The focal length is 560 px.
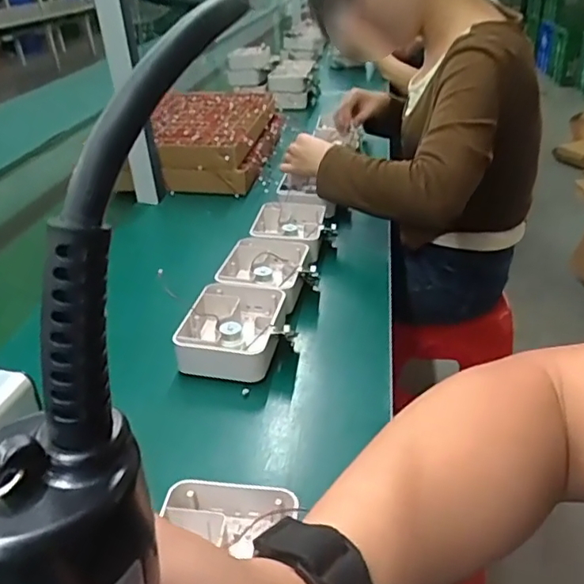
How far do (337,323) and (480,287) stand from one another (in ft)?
1.604

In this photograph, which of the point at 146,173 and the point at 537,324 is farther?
the point at 537,324

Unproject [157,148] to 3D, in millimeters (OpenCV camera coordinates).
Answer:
(-236, -252, 985)

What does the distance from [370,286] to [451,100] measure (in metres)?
0.272

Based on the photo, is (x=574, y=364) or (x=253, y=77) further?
(x=253, y=77)

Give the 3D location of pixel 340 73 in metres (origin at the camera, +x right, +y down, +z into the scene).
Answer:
(0.166, -0.744, 1.932)

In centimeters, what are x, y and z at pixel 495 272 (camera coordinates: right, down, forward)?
(37.8, -3.6, 105.4)

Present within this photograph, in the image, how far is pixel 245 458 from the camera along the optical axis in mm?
519

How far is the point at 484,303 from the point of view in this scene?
1.117 meters

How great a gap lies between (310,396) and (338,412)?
0.032 meters

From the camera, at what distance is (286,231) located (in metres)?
0.793

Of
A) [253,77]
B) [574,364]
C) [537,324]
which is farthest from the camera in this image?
[537,324]

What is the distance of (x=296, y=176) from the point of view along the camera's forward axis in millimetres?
927

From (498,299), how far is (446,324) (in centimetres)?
11.1

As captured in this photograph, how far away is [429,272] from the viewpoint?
3.638 feet

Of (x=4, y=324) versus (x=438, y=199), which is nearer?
(x=438, y=199)

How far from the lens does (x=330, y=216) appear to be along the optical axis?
0.930 metres

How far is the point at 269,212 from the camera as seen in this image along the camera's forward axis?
856 mm

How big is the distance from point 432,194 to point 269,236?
231 millimetres

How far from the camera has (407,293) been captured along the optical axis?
1.083 meters

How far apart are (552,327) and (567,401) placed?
5.508ft

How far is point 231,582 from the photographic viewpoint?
6.29 inches

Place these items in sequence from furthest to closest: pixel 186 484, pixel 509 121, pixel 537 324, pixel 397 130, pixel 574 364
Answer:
1. pixel 537 324
2. pixel 397 130
3. pixel 509 121
4. pixel 186 484
5. pixel 574 364
